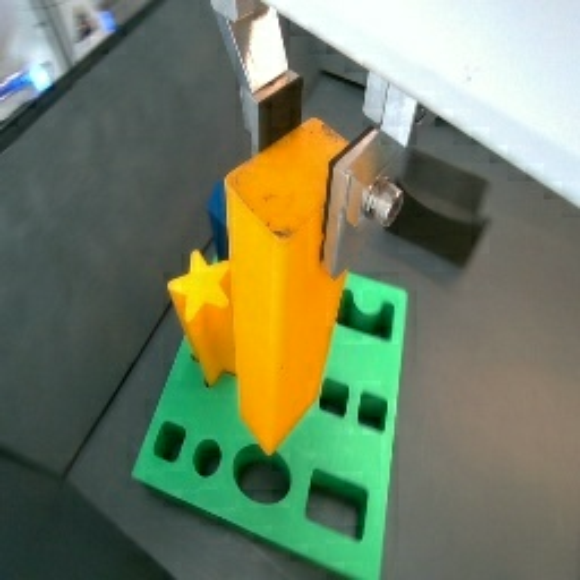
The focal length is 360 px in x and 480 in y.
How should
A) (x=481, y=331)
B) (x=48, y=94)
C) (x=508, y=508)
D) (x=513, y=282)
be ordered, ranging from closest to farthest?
(x=508, y=508), (x=48, y=94), (x=481, y=331), (x=513, y=282)

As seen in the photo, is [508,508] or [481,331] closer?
[508,508]

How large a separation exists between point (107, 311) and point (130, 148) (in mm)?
151

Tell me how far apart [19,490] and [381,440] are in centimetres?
32.7

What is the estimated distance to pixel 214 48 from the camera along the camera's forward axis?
51.6 cm

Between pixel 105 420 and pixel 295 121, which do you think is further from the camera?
pixel 105 420

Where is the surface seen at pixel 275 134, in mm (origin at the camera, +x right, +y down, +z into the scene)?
(-3, -49, 146)

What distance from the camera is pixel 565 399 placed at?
0.403 m

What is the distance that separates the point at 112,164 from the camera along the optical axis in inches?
16.35

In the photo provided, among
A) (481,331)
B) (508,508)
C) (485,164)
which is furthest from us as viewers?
(485,164)

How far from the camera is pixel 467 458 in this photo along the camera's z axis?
0.377 metres

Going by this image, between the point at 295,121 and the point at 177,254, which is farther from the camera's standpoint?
the point at 177,254

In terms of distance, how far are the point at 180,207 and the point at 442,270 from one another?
1.184 feet

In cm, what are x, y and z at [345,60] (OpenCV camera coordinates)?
(11.6, -32.6, 65.9)

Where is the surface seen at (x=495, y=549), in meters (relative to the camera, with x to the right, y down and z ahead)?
(0.206, 0.187, 0.341)

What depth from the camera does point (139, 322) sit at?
1.411 ft

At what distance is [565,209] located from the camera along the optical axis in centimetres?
52.6

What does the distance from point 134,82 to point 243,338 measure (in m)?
0.369

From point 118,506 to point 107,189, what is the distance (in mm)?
263

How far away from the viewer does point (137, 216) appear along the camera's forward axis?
1.420 ft

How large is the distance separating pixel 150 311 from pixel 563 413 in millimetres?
490

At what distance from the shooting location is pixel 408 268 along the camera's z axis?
48.4cm

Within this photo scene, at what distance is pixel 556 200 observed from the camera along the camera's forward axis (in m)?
0.535
